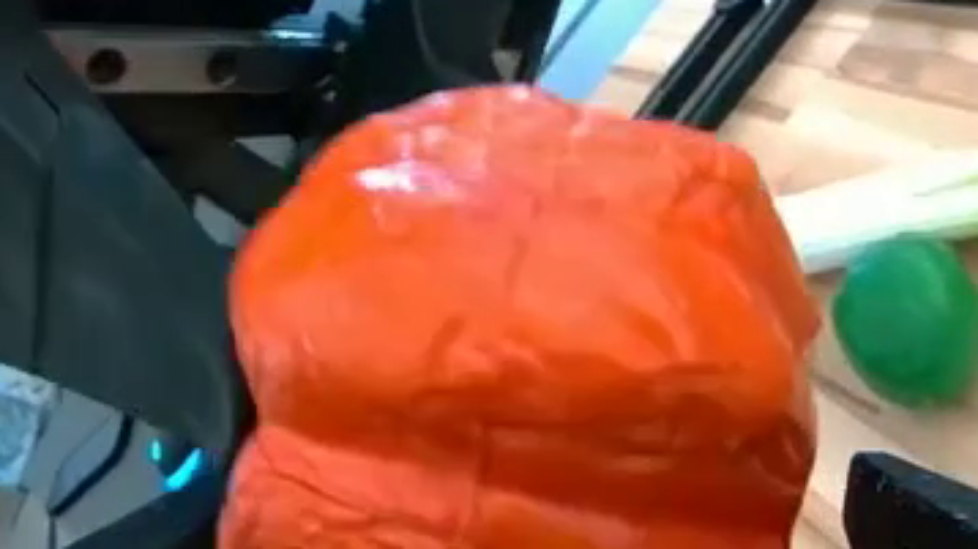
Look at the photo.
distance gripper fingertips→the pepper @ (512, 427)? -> The pepper @ (512, 427) lies roughly 44 millimetres from the fingertips.
